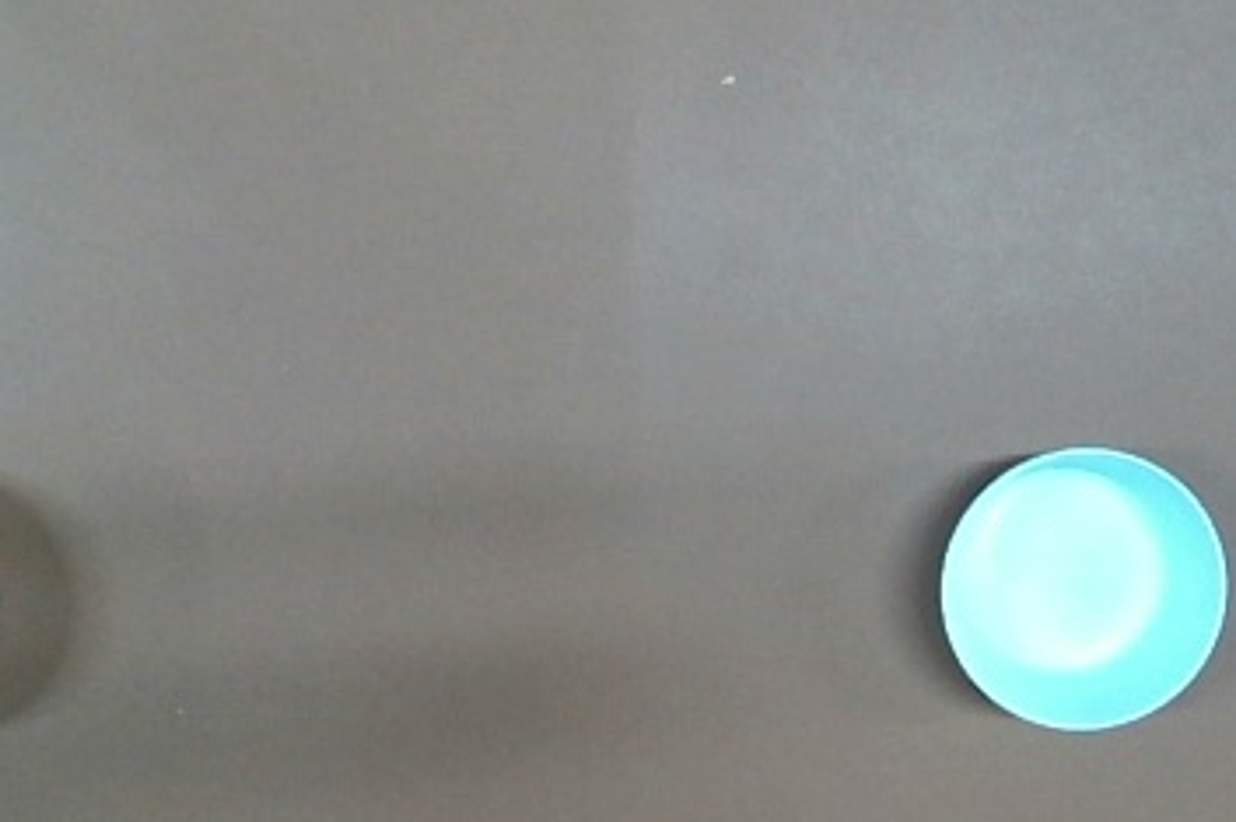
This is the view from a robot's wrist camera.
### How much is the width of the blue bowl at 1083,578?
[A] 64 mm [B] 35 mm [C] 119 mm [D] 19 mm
[C]

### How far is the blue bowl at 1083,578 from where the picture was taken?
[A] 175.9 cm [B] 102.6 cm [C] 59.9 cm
[C]

